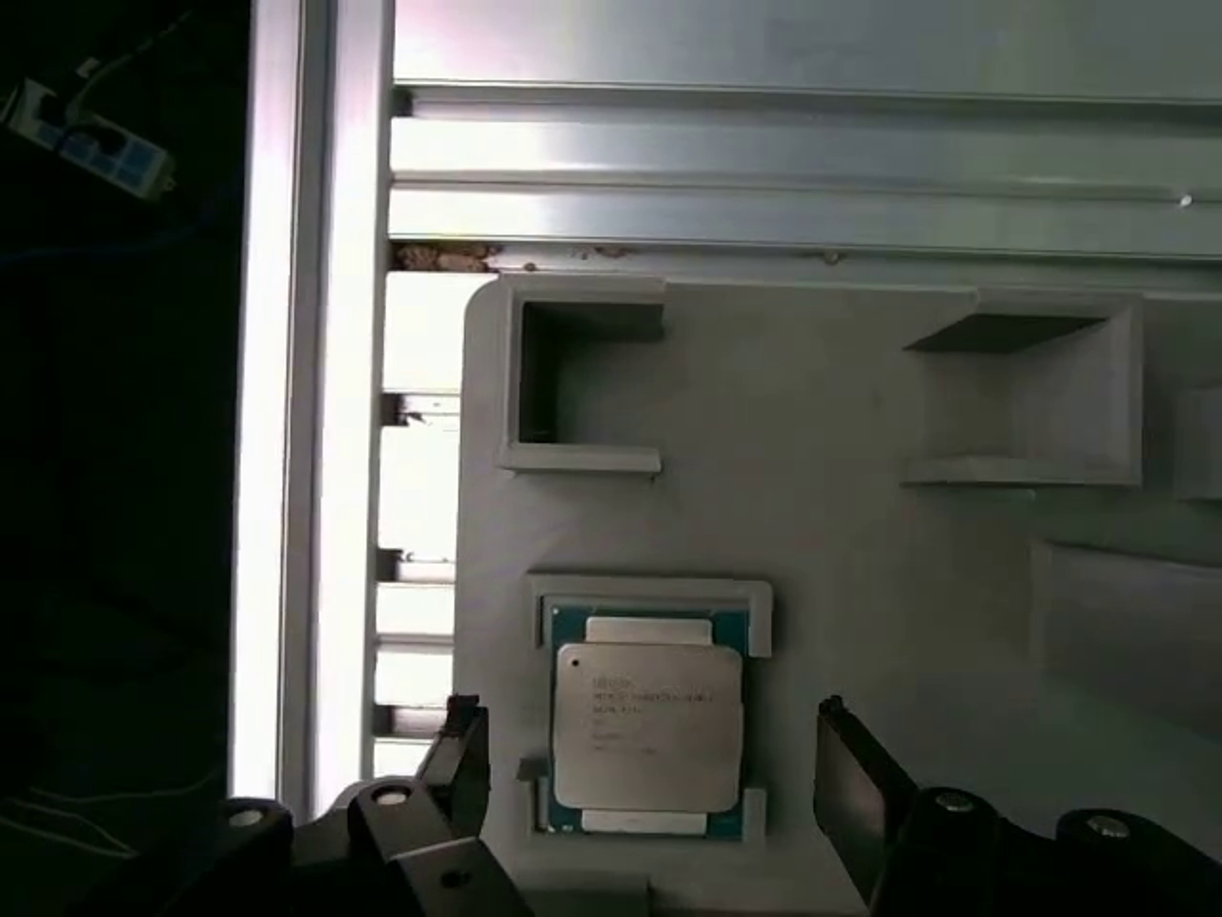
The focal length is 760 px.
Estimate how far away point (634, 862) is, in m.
0.184
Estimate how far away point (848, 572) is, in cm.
18.5
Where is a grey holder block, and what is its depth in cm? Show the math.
Pixel: (1033, 402)
Edge pixels: (928, 387), (1140, 387)
Span in pixels = 1140 - 928 = 212 px
Real span ≈ 4.7 cm
Depth = focal length * real span / span in pixels = 760 * 4.7 / 212 = 16.8 cm
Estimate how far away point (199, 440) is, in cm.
101.8
